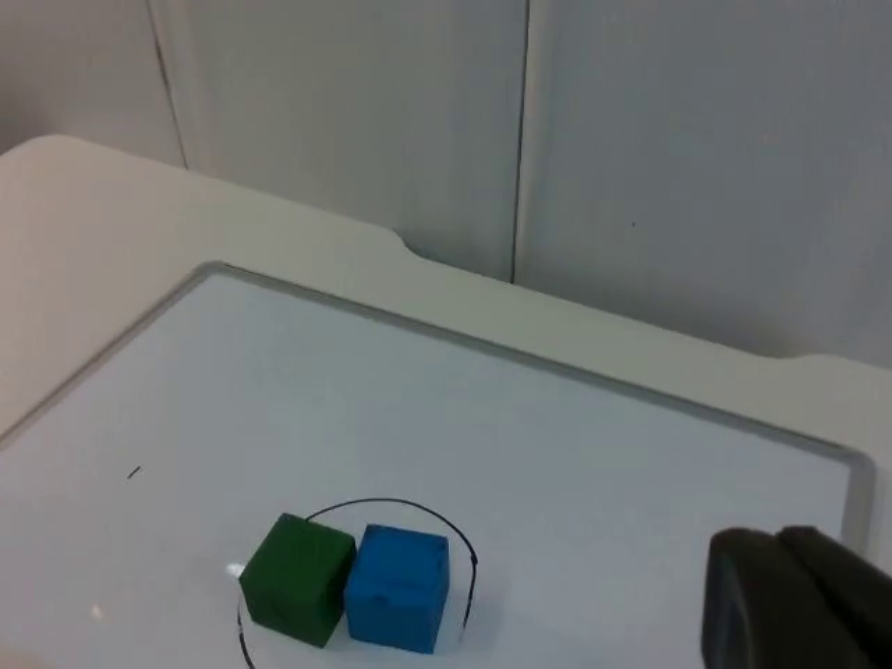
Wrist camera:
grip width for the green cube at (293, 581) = 56 mm
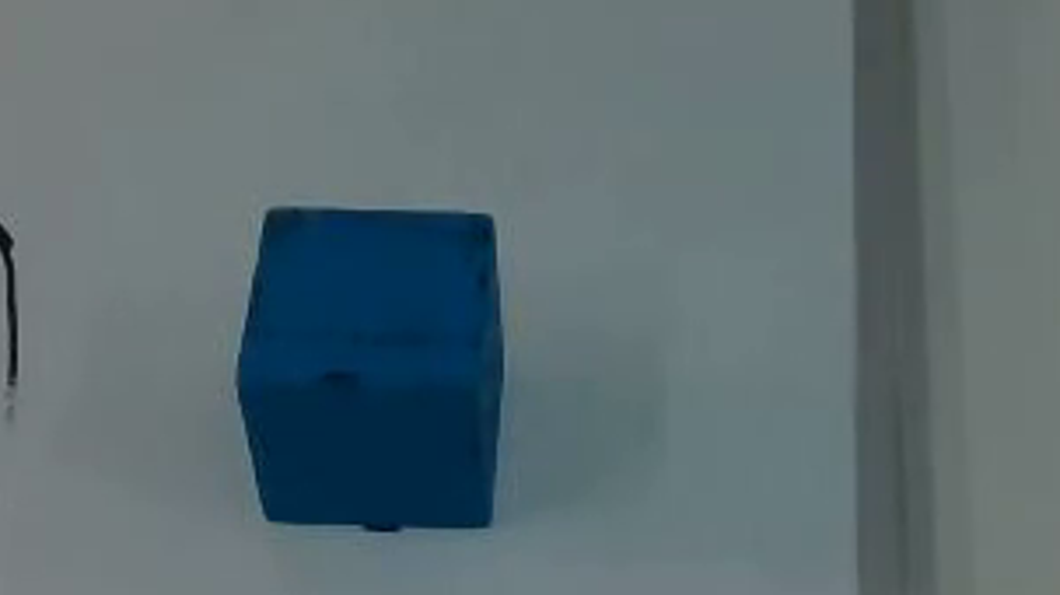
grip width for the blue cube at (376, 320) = 53 mm
